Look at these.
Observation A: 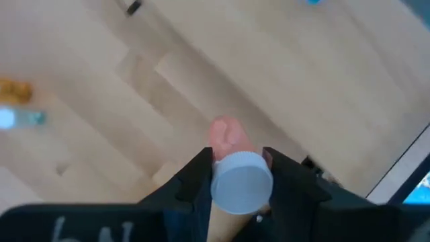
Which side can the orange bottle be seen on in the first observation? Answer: left
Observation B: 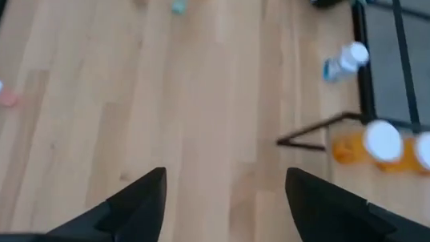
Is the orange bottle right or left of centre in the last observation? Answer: right
